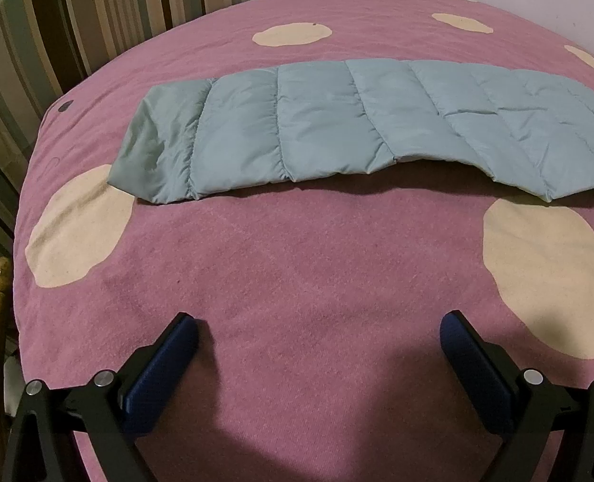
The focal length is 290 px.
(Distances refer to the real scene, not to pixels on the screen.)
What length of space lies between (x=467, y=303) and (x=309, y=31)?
1.123 feet

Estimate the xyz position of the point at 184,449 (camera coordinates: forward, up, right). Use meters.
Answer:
(0.079, -0.073, -0.041)

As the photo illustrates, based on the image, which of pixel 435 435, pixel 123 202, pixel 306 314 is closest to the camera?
pixel 435 435

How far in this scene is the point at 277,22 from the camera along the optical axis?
331 mm

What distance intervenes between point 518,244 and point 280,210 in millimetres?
114

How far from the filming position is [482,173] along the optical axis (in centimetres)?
13.5

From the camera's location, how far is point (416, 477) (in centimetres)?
6.6

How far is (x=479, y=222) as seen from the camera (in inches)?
4.66

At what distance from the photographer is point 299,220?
128 mm

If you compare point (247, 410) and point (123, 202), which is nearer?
point (247, 410)

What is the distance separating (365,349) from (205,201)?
0.10 metres

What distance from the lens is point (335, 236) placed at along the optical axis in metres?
0.12

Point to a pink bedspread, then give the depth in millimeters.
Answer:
(320, 270), 114 millimeters

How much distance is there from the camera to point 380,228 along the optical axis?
0.12 m

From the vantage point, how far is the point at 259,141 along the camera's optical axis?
0.14m

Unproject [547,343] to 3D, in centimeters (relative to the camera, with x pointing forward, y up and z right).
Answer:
(8.1, -4.2, 10.0)

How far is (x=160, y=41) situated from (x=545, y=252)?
58.5 centimetres

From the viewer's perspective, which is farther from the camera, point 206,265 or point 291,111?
point 291,111
